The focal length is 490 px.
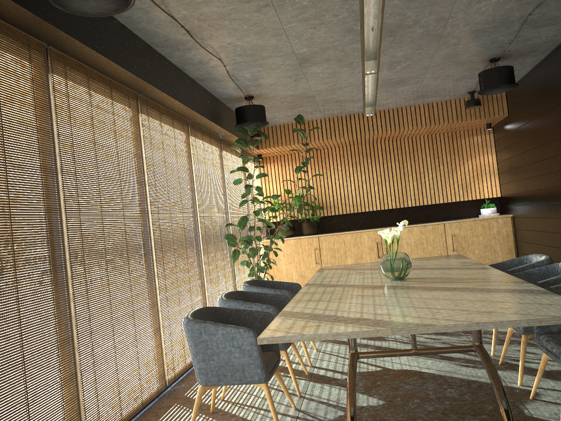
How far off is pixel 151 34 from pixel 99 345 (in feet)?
9.40

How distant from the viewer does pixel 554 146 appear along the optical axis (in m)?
6.91

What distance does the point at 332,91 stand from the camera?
7496 millimetres

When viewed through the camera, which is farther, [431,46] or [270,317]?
[431,46]

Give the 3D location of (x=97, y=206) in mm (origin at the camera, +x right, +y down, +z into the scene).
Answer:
(-1523, -32, 4072)

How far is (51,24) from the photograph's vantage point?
331 cm

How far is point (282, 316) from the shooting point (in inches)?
131

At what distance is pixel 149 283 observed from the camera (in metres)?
4.86

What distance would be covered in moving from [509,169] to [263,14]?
21.2ft

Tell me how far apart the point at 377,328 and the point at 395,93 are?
19.9ft

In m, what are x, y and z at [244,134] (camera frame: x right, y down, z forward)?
(-0.53, -1.10, 7.10)

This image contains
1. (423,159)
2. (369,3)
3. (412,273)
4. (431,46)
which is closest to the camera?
(369,3)

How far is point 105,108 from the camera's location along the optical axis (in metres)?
4.39

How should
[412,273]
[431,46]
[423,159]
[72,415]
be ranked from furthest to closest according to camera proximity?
1. [423,159]
2. [431,46]
3. [412,273]
4. [72,415]

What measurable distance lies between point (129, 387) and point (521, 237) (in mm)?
7388

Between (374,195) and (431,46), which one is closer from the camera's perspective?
(431,46)

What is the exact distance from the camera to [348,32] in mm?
5153

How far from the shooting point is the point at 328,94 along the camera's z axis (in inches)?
301

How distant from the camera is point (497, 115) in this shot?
883 cm

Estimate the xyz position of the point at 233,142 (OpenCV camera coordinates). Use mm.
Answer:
(-811, -1183, 8465)

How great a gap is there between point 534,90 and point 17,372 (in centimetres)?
755

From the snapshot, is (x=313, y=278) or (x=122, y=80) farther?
(x=313, y=278)

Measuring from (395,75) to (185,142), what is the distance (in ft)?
10.3
